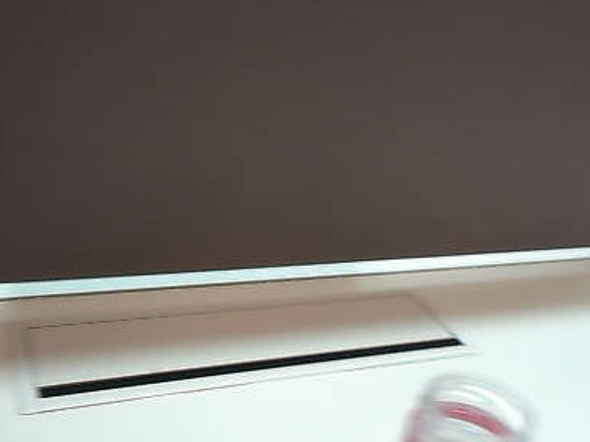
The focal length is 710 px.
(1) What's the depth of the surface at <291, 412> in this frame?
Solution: 0.525 metres
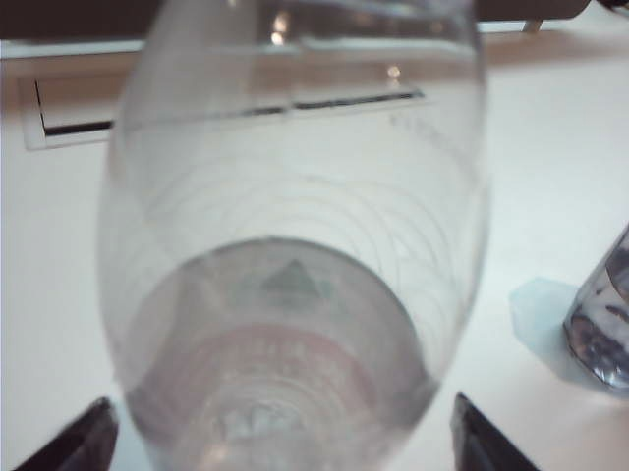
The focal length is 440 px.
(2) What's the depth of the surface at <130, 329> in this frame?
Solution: 0.236 metres
